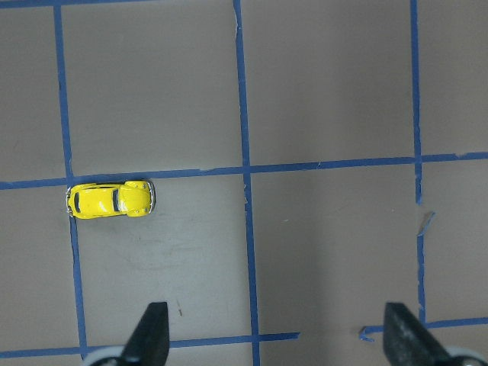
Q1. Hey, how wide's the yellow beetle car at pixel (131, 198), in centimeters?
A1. Approx. 4 cm.

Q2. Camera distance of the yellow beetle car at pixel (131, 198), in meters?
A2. Approx. 0.46 m.

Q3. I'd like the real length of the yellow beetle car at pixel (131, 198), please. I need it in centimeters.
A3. Approx. 11 cm.

